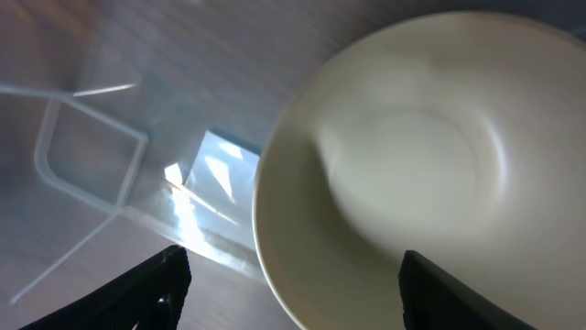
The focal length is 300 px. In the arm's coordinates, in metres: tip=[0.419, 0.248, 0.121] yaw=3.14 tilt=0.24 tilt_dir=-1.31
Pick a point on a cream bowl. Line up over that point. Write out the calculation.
Cream bowl: at (421, 174)
Going straight down, the gripper lands at: (299, 197)
Gap right in the picture ≈ 0.076 m
Gap up in the picture ≈ 0.010 m
Picture right, in the arm's axes = (cos(yaw), sin(yaw)) = (cos(3.14), sin(3.14)) = (-1.000, 0.002)
Picture up, in the arm's axes = (-sin(yaw), cos(yaw)) = (-0.002, -1.000)
Move = gap right × picture right + gap up × picture up = 0.076 × (-1.000, 0.002) + 0.010 × (-0.002, -1.000) = (-0.076, -0.010) m
Goal = tip + move = (0.419, 0.248) + (-0.076, -0.010) = (0.343, 0.238) m
Distance to move = √((-0.076)² + (-0.010)²) = 0.077 m
Lined up before moving (within 0.02 m)? 0.077 ≥ 0.02, so no
